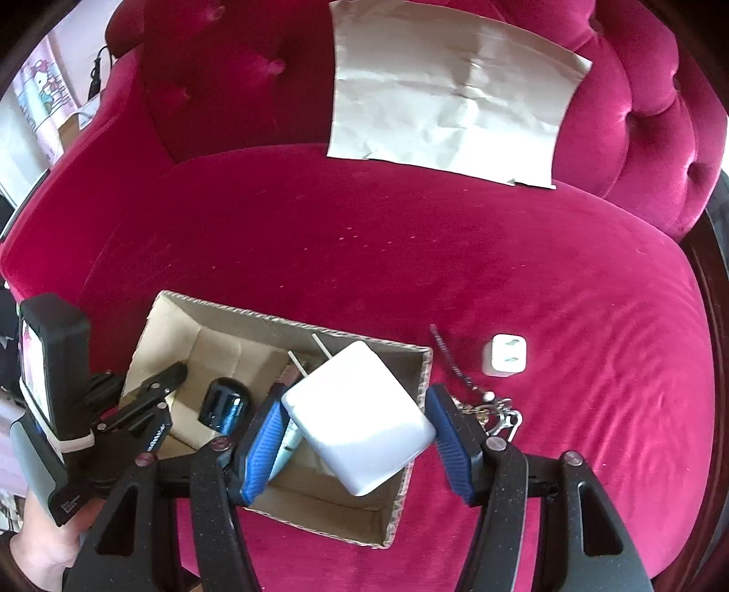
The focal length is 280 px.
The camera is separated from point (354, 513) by 16cm.
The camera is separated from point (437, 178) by 29cm.
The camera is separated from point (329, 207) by 28cm.
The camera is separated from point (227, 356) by 22cm.
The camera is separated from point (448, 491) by 17cm.
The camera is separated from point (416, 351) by 15cm.
